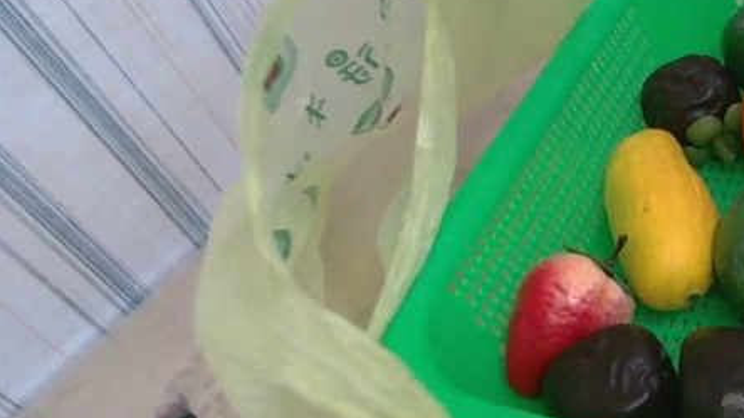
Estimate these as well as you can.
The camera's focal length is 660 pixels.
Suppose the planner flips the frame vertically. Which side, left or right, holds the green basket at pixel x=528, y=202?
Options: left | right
right
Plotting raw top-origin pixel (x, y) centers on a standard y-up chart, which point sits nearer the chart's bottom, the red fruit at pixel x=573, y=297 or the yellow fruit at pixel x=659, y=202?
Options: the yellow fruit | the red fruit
the yellow fruit
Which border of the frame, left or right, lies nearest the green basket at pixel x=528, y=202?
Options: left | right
right
